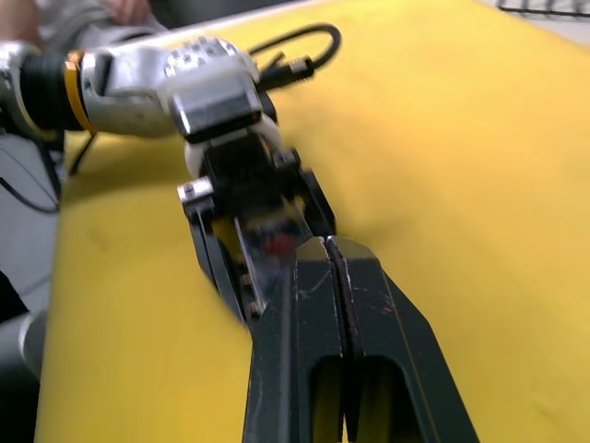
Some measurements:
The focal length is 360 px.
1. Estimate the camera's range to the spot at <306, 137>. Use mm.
297 millimeters
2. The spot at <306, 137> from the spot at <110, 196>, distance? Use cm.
16.2 centimeters
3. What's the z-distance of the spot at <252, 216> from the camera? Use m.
0.208 meters
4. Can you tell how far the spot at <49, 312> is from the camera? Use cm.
21.3 centimeters
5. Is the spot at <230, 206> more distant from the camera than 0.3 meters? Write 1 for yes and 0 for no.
0
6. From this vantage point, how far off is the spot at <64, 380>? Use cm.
18.2 centimeters
